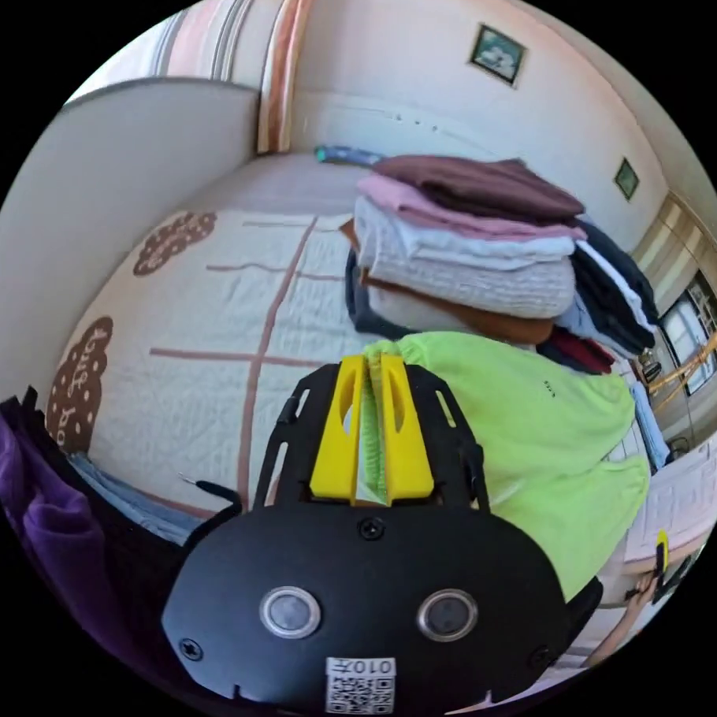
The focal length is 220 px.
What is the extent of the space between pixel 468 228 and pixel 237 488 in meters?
0.428

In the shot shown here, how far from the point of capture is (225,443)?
252mm

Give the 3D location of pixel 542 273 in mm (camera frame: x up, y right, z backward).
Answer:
(132, 282, -253)

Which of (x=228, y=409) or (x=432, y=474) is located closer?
(x=432, y=474)

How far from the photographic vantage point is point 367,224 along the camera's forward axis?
268 millimetres

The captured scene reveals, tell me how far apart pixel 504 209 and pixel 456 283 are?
0.120m

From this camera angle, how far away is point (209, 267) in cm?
41.7

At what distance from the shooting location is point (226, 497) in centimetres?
21.6

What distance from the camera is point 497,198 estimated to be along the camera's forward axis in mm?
193

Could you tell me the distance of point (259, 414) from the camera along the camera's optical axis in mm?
283

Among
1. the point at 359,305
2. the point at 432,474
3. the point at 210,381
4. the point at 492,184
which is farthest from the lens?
the point at 359,305

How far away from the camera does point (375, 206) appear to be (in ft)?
0.877

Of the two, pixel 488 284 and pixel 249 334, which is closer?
pixel 488 284

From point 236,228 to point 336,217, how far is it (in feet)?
1.057

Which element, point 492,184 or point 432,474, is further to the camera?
point 492,184

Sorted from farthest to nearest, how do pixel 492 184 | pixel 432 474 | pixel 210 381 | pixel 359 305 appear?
pixel 359 305
pixel 210 381
pixel 492 184
pixel 432 474

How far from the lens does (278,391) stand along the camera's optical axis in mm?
306

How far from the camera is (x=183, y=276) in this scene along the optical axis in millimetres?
389

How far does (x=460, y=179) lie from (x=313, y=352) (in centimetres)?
32.5

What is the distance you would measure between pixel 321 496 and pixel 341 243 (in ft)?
1.997

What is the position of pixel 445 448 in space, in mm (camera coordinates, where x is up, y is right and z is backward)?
(-32, 31, -72)

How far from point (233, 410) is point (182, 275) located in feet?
1.212

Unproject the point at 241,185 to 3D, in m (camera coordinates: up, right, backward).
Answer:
(0.815, -0.554, -0.763)
